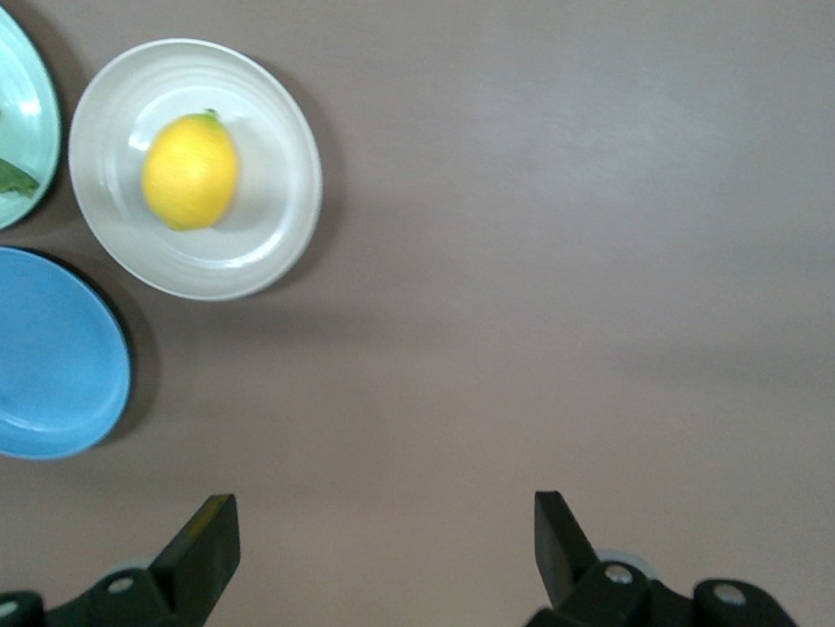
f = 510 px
> In this image, is the lemon narrower than 40mm? Yes or no?
No
> Find the distance between the lemon and the camera. [mm] Answer in a sentence.
The lemon sits about 339mm away.
